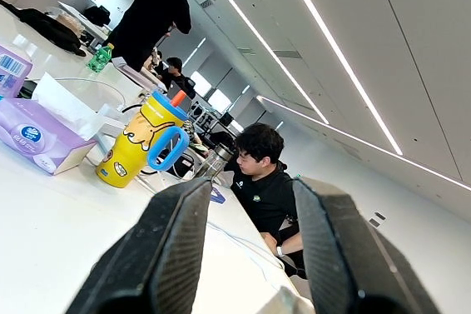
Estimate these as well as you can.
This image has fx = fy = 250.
In the camera image, which way does the gripper travel when it goes straight from the yellow cup over to the purple tissue pack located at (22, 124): left or right?
1. right
2. left
2
If a cursor that belongs on the yellow cup sat on the purple tissue pack instead, which way would it be off, right or left?
1. right
2. left
2
